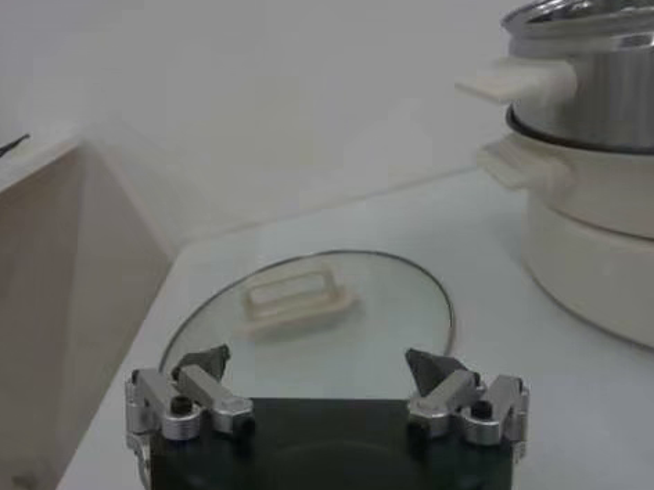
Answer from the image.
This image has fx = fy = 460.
Who's closer to the camera, the spot at 432,75 or the spot at 536,245?
Answer: The spot at 536,245
Depth ordering question: the spot at 435,285 in front of the spot at 164,31 relative to the camera? Answer yes or no.
Answer: Yes
Compute the depth of the spot at 396,154 in camera coordinates. [metres]
Answer: 0.648m
Let me know the depth of the spot at 135,263. [metres]
Answer: 0.716m
What's the camera depth reading for the spot at 248,212? [metres]
Answer: 0.683m
